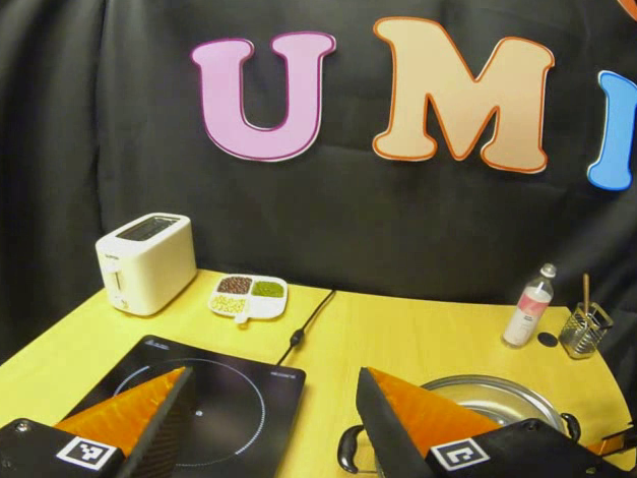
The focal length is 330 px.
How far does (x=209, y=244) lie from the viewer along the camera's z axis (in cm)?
70.5

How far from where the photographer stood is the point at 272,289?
662mm

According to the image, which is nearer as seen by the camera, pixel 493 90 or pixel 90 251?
pixel 493 90

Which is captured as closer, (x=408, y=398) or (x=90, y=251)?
(x=408, y=398)

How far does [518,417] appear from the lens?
305 mm

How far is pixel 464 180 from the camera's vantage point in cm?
55.6

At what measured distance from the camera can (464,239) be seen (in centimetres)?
60.9

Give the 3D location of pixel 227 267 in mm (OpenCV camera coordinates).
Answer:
(-210, 77, 725)

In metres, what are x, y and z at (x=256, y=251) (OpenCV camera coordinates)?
(-0.134, 0.031, 0.693)

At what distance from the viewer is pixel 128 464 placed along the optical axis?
0.059 metres

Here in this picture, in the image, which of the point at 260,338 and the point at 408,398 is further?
the point at 260,338

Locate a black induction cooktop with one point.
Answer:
[237,431]

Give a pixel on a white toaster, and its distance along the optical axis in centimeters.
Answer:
[144,261], 50.5 centimeters

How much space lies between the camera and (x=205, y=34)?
0.500 metres

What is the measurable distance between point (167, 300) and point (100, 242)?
187mm

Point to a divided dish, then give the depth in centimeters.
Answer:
(247, 297), 62.9 centimeters

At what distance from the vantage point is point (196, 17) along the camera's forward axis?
0.485 metres

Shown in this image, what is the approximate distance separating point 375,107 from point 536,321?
0.533m

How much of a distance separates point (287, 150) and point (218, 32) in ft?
1.031
